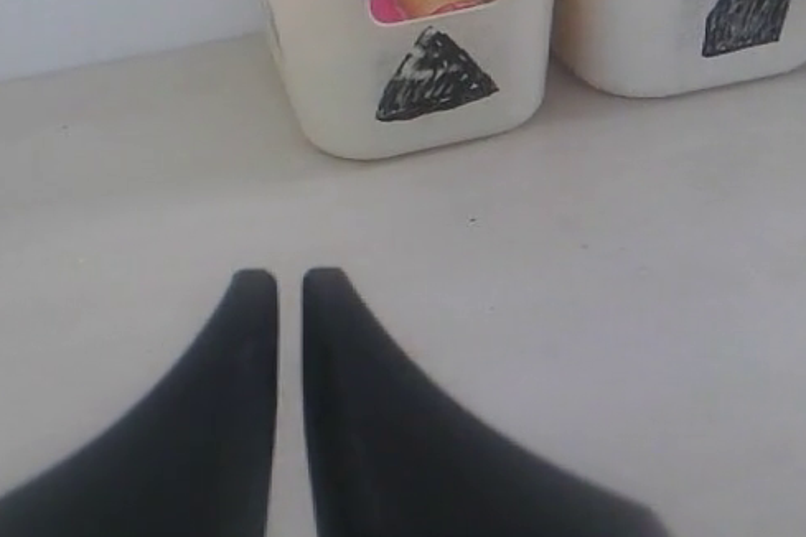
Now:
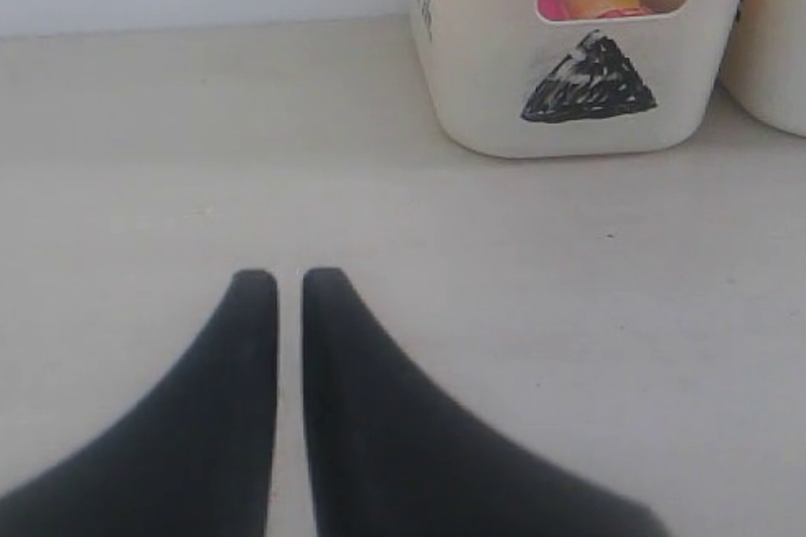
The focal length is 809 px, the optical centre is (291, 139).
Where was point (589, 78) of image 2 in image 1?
[432, 72]
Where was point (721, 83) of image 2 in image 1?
[557, 58]
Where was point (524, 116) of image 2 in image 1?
[379, 117]
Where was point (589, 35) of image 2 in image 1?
[423, 32]
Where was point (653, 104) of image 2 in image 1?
[495, 89]
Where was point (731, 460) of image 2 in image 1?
[602, 418]
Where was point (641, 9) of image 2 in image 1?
out of view
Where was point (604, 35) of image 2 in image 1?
[437, 31]
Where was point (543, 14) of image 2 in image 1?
[378, 18]
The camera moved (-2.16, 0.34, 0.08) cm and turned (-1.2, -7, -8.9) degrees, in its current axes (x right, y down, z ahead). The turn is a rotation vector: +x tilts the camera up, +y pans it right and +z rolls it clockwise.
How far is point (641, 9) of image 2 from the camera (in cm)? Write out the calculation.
In image 1: out of view, so can't triangulate
Depth ~ 48.3 cm
